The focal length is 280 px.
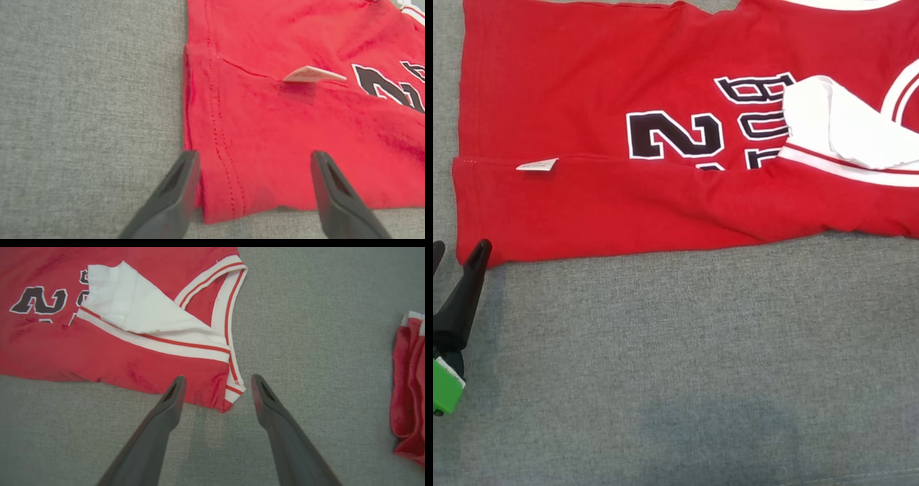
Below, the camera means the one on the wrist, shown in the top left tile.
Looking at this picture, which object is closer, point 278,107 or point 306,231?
point 306,231

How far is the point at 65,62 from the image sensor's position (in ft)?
0.465

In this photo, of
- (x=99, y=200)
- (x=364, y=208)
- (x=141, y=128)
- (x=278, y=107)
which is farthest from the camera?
(x=278, y=107)

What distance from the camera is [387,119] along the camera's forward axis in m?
0.184

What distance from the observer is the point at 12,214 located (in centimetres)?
10.7

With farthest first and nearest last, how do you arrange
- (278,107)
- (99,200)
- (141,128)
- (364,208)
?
(278,107)
(141,128)
(99,200)
(364,208)

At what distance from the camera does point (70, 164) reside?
121mm

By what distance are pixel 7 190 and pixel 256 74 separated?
134 millimetres

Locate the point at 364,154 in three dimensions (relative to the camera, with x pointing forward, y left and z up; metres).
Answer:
(0.174, -0.102, -0.023)

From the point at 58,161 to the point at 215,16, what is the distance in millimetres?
127

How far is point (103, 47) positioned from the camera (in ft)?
0.501

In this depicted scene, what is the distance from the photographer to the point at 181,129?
0.145 m

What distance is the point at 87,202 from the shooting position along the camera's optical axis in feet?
0.381

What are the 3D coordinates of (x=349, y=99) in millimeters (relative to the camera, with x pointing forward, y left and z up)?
(187, -96, 14)

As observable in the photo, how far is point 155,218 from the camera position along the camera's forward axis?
7.4 cm

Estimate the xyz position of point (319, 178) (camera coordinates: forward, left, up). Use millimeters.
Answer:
(86, -35, -19)

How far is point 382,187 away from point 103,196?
0.537 ft

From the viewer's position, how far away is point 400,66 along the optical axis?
251 mm

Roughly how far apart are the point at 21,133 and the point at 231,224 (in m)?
0.098

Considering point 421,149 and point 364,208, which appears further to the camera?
point 421,149

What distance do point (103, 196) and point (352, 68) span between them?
0.202m

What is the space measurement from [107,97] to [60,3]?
6.0 centimetres
